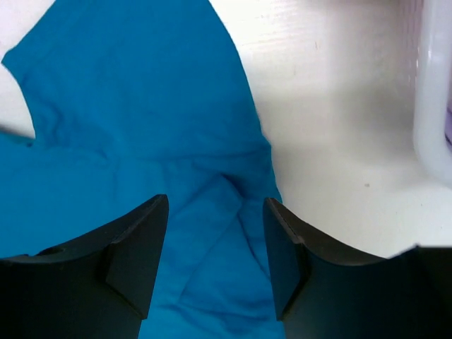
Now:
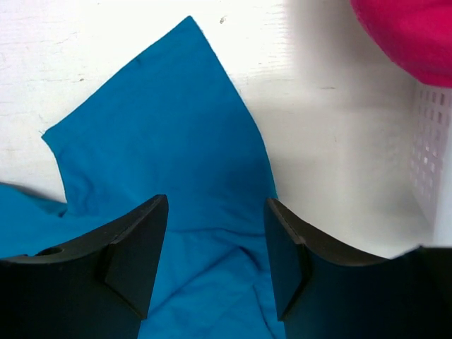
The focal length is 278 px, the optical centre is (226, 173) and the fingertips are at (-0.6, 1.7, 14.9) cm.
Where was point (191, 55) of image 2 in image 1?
out of view
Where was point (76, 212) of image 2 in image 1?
[45, 142]
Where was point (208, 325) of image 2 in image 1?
[195, 262]
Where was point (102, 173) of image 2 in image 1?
[70, 99]
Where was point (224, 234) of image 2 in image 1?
[204, 161]
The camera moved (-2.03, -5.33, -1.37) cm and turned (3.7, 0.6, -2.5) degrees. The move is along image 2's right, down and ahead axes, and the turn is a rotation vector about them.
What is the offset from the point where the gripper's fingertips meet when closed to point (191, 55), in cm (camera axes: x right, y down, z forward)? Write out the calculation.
In image 1: out of view, so can't triangulate
Depth ≈ 21.6 cm
Right of the camera = (x − centre x) × depth / focal length = (191 − 226) × 21.6 / 278 = -2.7 cm
Down from the camera = (y − centre y) × depth / focal length = (55 − 173) × 21.6 / 278 = -9.2 cm
Offset = (right, down, depth) − fingertips = (-2.7, -9.2, 21.6) − (-0.6, 1.7, 14.9) = (-2.1, -10.9, 6.7) cm
Between the fingers? no
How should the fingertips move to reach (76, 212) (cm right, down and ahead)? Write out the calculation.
In image 1: (45, 142)
Lens distortion: small
With the camera's turn undone = (45, 142) rotated by (-3.7, -0.6, 2.5) degrees = (43, 152)
Disparity in y = 152 − 212 = -60 px
Pixels from centre = 152 − 173 = -21 px
Depth = (focal length × move down − pixels from centre × move ahead) / disparity = (278 × (-5.33) − (-21) × (-1.37)) / (-60) = (-1481.74 − 28.77) / (-60) = -1510.51 / (-60) = 25.2 cm
Right of the camera = (x − centre x) × depth / focal length = (76 − 226) × 25.2 / 278 = -13.6 cm
Down from the camera = (y − centre y) × depth / focal length = (212 − 173) × 25.2 / 278 = 3.5 cm
Offset = (right, down, depth) − fingertips = (-13.6, 3.5, 25.2) − (-0.6, 1.7, 14.9) = (-13.0, 1.8, 10.3) cm
Between the fingers? no
